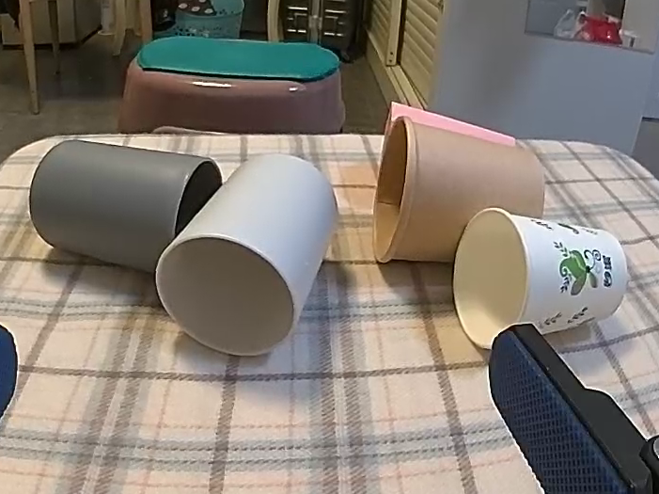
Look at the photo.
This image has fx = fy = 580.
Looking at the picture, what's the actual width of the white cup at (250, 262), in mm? My estimate is 64 mm.
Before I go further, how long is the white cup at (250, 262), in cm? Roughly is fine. About 12 cm.
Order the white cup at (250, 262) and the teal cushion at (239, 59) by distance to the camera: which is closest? The white cup, I think.
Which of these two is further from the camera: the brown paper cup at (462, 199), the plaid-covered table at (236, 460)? The brown paper cup, by depth.
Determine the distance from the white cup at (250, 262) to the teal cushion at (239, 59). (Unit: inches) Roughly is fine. Around 26 in, point to point.
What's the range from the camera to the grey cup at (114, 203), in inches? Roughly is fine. It's roughly 12 in from the lens.
